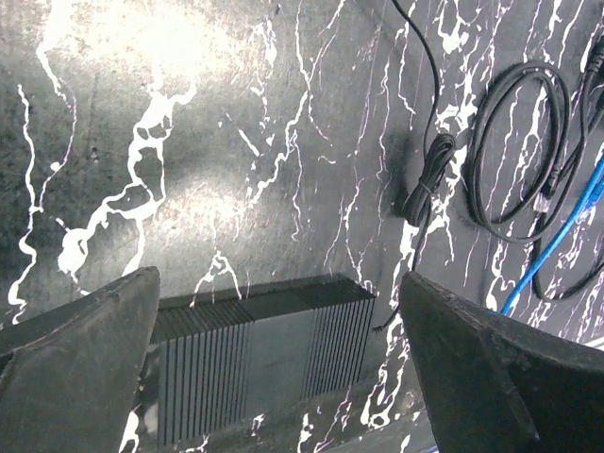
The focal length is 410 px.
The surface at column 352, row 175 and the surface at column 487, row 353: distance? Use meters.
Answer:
0.177 m or so.
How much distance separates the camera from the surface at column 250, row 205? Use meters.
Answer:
Depth: 0.220 m.
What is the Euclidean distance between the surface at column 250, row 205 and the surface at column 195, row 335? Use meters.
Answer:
approx 0.073 m
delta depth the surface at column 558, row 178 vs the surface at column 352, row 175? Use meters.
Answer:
Close to 0.135 m.
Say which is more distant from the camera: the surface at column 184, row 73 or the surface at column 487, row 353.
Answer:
The surface at column 184, row 73 is the farther one.
